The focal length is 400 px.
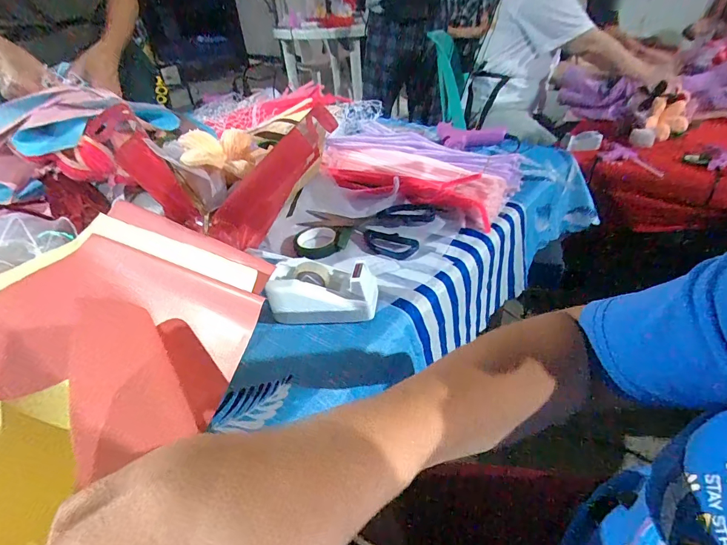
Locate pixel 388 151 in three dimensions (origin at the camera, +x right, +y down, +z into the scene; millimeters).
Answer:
(37, -185, 604)

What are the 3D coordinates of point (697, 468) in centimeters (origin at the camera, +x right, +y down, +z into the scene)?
(18.1, 10.7, 21.5)

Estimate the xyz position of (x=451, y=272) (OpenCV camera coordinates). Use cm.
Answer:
(9.6, 0.0, 43.3)

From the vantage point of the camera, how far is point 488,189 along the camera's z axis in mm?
487

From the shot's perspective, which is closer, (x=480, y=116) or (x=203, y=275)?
(x=203, y=275)

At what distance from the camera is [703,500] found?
0.20 metres

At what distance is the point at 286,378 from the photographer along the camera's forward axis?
1.068 ft

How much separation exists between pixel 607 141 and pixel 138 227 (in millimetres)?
1165

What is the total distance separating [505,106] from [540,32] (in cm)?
23.9

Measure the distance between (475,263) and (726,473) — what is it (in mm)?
281

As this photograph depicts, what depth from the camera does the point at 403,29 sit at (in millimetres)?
2044

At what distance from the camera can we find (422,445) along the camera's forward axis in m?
0.17

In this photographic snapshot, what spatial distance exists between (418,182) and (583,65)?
127.0cm

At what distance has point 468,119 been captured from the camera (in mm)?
1456

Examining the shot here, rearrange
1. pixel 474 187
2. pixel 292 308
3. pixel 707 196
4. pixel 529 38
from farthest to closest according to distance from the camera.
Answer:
1. pixel 529 38
2. pixel 707 196
3. pixel 474 187
4. pixel 292 308

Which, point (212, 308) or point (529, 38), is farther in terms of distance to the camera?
point (529, 38)

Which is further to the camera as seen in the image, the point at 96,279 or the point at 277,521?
the point at 96,279

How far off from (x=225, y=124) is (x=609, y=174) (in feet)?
3.19

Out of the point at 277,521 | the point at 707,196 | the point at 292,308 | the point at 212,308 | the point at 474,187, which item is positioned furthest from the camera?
the point at 707,196

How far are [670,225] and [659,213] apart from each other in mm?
46

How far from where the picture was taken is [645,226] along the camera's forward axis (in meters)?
1.04

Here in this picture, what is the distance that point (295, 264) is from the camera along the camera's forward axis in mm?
393

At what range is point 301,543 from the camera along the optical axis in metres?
0.13
